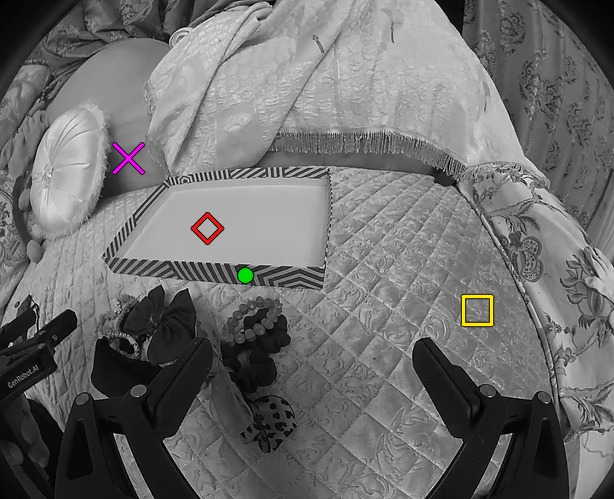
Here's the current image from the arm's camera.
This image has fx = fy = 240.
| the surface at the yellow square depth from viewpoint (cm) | 24 |
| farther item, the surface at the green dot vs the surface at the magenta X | surface at the magenta X |
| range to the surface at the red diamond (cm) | 34 |
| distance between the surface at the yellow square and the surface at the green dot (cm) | 28 |
